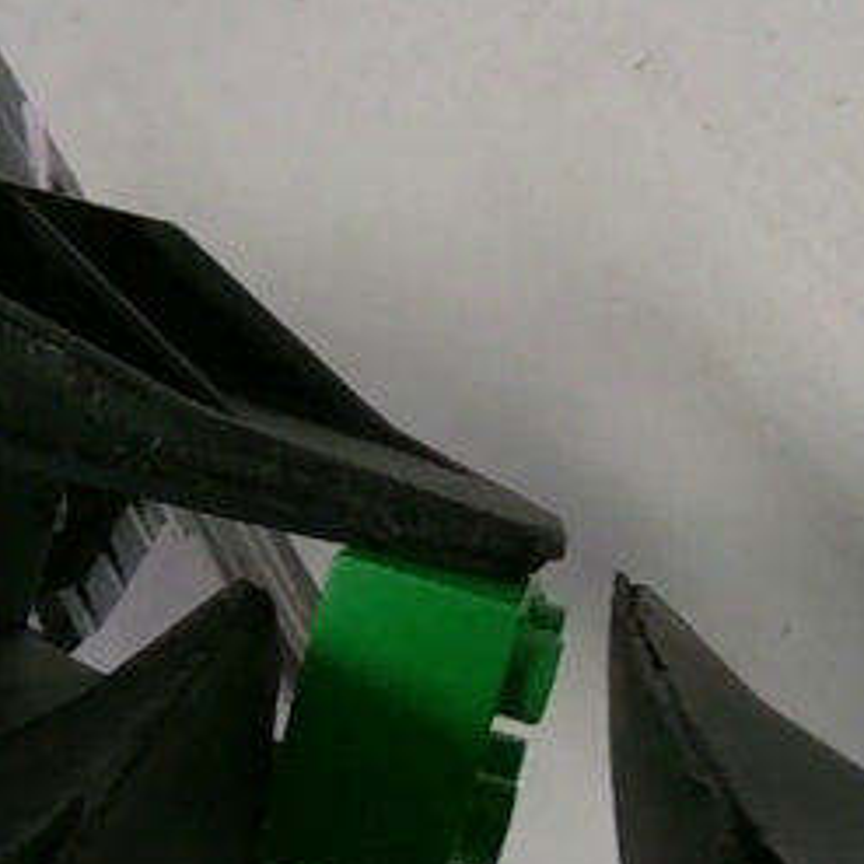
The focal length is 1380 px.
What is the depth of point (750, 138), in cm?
32.6
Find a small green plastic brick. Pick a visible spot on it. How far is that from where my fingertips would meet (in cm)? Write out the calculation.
Where the fingertips would meet: at (443, 610), depth ≈ 14.9 cm
Small green plastic brick: at (397, 767), depth ≈ 13.3 cm
Ahead = object depth − fingertip depth = 13.3 − 14.9 = -1.6 cm
Right of the fingertips ≈ -0.4 cm
Down from the fingertips ≈ 1.3 cm
Distance = √(ahead² + right² + down²) = √((-1.6)² + (-0.4)² + 1.3²) = 2.1 cm
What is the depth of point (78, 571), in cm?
55.6
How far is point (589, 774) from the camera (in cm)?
37.9
